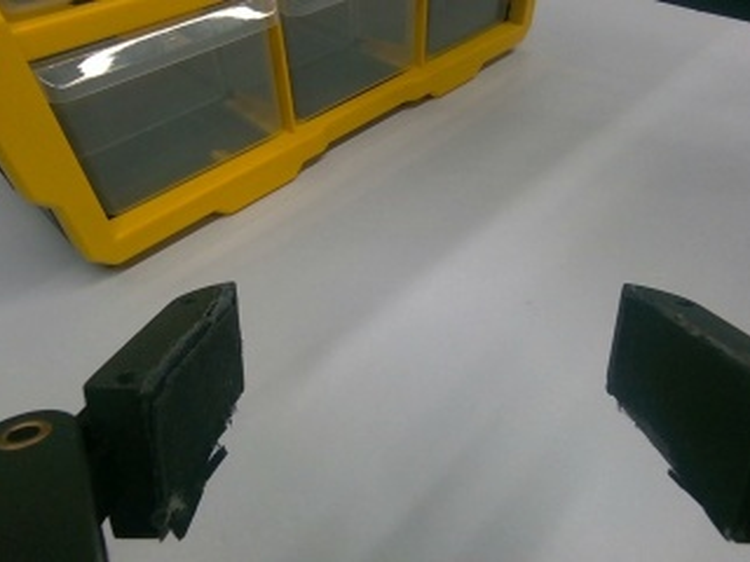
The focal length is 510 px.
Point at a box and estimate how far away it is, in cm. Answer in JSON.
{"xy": [162, 99], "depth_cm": 24.6}
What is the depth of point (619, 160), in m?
0.340
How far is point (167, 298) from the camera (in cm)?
26.0
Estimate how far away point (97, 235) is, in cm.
24.9
